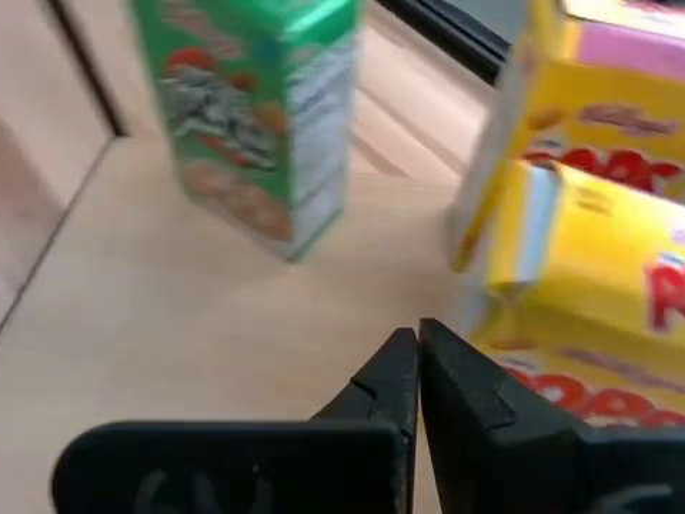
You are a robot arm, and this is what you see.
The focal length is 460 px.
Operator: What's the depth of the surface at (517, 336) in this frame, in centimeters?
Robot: 9.9 cm
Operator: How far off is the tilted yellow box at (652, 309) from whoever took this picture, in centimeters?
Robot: 8.2 cm
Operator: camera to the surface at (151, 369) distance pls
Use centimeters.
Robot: 20.1 cm
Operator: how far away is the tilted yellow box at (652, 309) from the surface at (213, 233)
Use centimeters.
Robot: 20.0 cm
